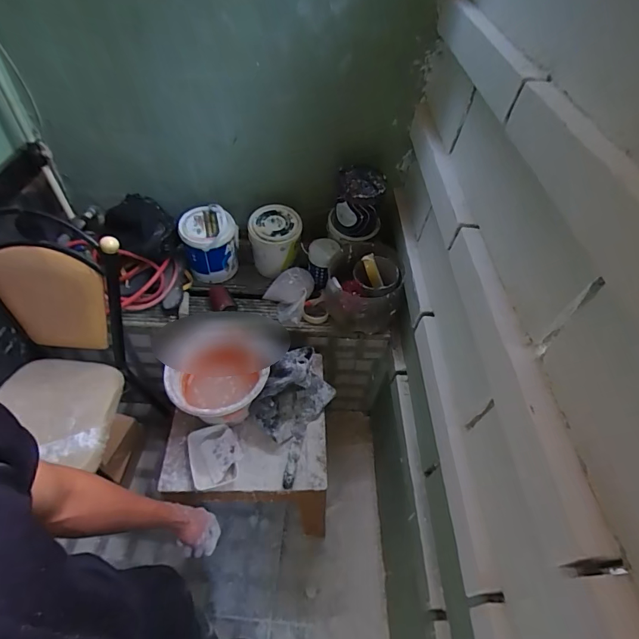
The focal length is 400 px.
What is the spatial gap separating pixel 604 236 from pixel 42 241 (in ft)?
3.709

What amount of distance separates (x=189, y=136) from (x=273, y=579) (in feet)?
4.810

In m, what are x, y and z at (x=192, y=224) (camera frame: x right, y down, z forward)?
(-0.410, -0.308, 1.280)

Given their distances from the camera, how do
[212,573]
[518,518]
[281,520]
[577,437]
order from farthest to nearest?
[281,520]
[212,573]
[518,518]
[577,437]

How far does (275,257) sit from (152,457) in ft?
2.805

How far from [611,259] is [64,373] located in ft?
4.299

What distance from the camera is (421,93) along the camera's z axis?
106.6cm

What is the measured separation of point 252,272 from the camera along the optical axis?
1399mm

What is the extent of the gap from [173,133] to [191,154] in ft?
0.261

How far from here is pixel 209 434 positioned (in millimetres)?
1088

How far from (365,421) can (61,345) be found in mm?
1115

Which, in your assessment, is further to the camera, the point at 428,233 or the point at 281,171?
the point at 281,171

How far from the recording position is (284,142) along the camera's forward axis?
132.2 cm

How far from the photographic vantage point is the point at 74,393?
1112 mm

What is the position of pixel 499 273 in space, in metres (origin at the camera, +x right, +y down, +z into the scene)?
(0.332, -0.085, 0.730)

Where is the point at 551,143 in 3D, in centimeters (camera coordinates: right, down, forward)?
(34.2, -26.0, 58.2)

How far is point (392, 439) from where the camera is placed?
60.06 inches

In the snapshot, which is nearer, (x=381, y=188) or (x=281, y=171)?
(x=381, y=188)

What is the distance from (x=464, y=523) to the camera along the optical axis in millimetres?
759

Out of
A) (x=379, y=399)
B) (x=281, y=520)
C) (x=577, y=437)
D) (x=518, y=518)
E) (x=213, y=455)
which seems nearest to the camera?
(x=577, y=437)

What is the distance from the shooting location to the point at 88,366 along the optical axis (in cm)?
117.9

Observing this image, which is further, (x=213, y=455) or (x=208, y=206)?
(x=208, y=206)

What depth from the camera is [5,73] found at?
103.9 centimetres
